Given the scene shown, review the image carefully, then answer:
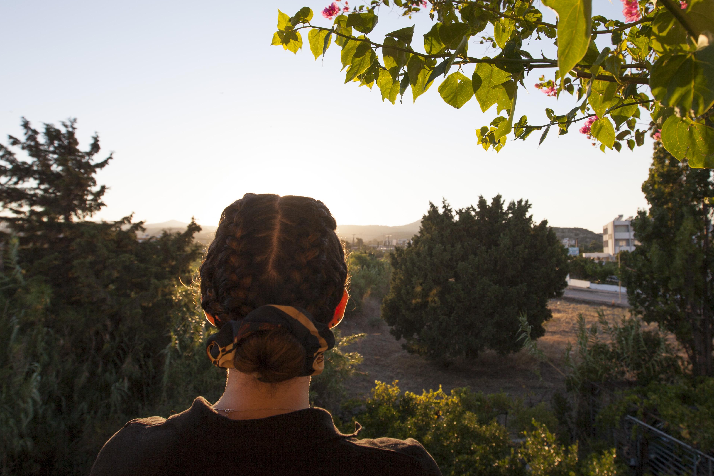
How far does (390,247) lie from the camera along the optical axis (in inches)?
1812

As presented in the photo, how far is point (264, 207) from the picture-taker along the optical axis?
123 centimetres

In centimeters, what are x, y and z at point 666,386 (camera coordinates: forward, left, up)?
(651, -462, -220)

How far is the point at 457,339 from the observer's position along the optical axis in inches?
493

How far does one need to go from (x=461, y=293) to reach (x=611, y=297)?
22.8 m

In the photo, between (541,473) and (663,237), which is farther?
(663,237)

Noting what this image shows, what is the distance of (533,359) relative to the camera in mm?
13855

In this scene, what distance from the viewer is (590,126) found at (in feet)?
3.92

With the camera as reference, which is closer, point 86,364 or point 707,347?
point 86,364

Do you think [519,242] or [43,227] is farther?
[519,242]

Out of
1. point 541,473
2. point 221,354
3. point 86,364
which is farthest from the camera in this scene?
point 86,364

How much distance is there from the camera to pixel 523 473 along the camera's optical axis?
12.9 feet

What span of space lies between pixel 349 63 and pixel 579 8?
1.92ft

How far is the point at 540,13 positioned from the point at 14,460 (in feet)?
21.0

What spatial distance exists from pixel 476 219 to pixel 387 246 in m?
41.1

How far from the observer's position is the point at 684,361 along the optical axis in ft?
28.8

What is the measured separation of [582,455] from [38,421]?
7373 millimetres

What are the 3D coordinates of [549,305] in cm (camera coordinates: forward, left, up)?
(2496, -1098, -374)

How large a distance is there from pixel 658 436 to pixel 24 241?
902 cm

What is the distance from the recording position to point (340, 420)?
6539mm

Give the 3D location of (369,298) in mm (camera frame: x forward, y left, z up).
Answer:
(22134, -713, -2880)

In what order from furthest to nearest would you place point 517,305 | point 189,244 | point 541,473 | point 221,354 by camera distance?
point 517,305
point 189,244
point 541,473
point 221,354

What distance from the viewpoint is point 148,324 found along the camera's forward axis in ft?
22.8
